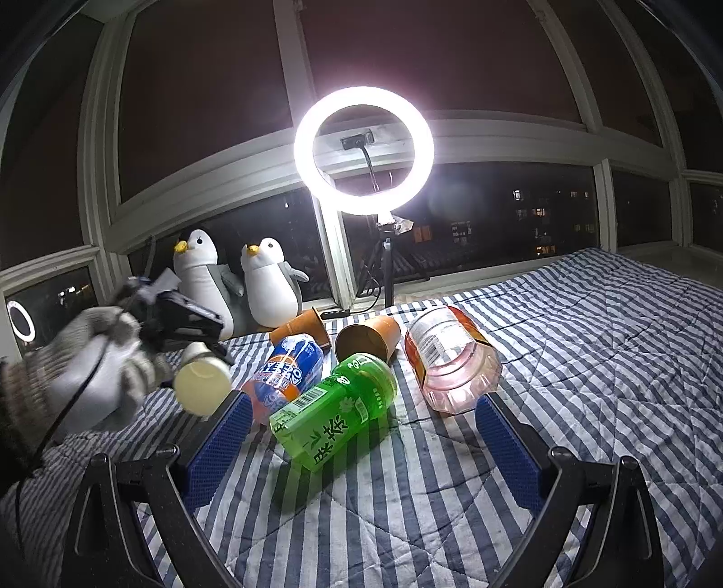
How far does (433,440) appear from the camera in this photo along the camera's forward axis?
229 millimetres

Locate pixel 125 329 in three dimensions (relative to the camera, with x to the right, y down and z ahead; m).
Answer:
(-0.225, 0.015, 0.194)

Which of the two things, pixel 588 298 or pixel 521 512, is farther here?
pixel 588 298

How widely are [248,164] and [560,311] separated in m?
0.705

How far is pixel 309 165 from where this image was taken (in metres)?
0.478

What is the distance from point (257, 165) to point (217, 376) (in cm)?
49.3

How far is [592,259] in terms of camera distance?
482mm

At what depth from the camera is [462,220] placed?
65.3cm

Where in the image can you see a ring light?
(364, 149)

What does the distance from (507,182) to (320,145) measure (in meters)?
0.485

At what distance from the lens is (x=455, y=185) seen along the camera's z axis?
620 millimetres

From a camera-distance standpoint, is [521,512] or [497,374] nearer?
[521,512]

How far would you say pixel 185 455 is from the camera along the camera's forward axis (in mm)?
65

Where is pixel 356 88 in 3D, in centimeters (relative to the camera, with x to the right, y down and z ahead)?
(-1.0, -38.9, 36.7)

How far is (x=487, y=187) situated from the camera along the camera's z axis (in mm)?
620

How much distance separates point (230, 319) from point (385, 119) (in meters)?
0.580

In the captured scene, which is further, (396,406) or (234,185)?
(234,185)

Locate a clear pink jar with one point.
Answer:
(452, 358)

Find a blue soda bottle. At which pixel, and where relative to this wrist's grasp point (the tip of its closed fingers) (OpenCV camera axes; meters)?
(285, 371), offset (-0.088, 0.029, 0.171)

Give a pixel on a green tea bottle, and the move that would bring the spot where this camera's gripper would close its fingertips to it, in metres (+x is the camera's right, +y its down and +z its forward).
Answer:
(335, 412), offset (-0.025, 0.048, 0.098)

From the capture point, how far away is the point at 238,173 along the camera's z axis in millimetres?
547
